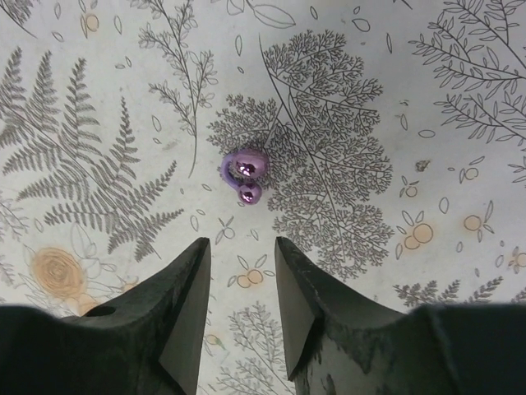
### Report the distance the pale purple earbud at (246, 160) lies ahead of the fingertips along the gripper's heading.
~0.051 m

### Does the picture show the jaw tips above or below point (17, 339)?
above

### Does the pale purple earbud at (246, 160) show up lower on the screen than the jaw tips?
no

